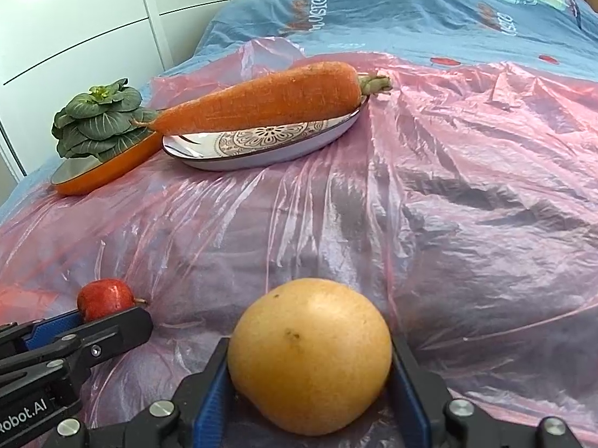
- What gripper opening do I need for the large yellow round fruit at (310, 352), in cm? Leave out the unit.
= 4.7
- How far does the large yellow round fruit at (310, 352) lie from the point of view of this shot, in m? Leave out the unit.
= 0.087
